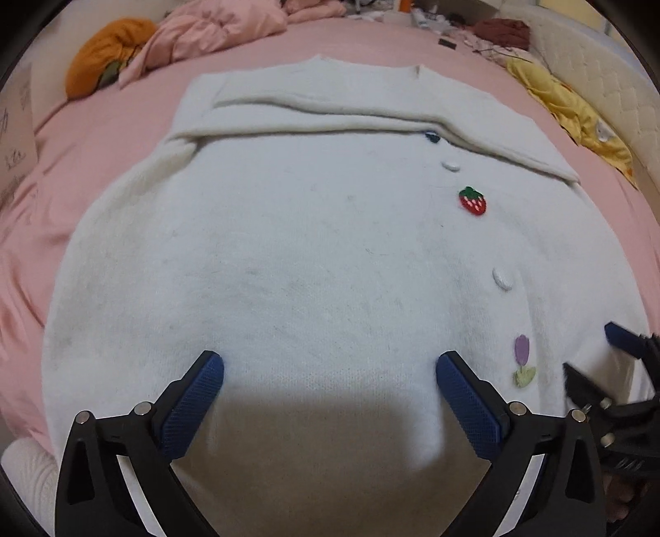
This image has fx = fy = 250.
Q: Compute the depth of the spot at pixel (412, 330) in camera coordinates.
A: Depth: 104 mm.
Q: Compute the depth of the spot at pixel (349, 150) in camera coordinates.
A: Depth: 157 mm.
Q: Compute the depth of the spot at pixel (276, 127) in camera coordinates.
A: Depth: 162 mm.
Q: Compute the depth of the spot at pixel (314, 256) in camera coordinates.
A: Depth: 117 mm.
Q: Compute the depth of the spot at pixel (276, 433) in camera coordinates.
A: Depth: 85 mm.
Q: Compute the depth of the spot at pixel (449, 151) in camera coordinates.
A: Depth: 168 mm.
